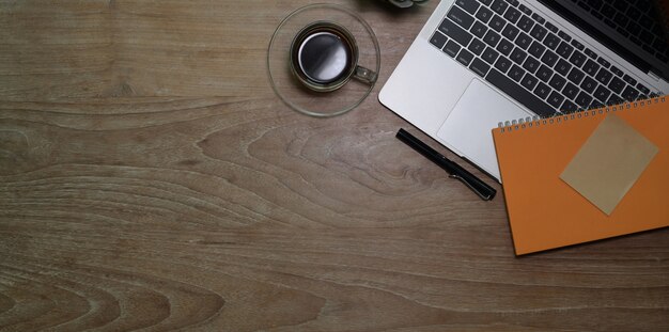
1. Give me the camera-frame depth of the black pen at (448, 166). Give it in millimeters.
It's 931 mm away.
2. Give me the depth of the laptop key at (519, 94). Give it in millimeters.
It's 940 mm away.
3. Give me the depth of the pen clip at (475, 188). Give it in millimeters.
It's 931 mm away.
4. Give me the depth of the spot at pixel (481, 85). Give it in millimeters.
It's 941 mm away.
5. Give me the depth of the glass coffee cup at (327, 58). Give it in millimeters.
It's 936 mm away.
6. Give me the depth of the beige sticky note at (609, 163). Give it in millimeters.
It's 934 mm away.
